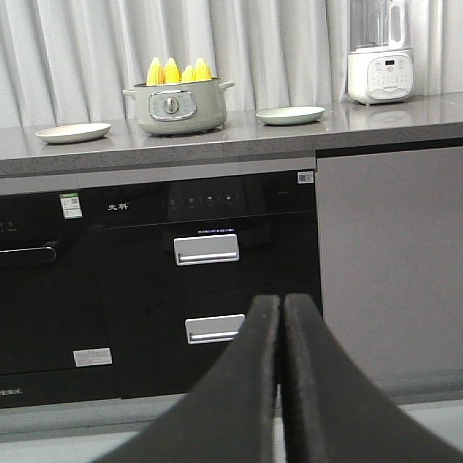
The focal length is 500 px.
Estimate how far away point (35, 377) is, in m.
1.41
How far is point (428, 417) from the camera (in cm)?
143.4
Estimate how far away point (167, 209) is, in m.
1.27
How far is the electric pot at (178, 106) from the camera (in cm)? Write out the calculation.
Physical size: about 23.3 cm
Endpoints: (136, 110), (224, 103)
Size in the image = sqrt((224 - 136)^2 + (110 - 103)^2) = 88 px
Distance = focal length * physical size / size in the image = 500 * 23.3 / 88 = 132.4 cm
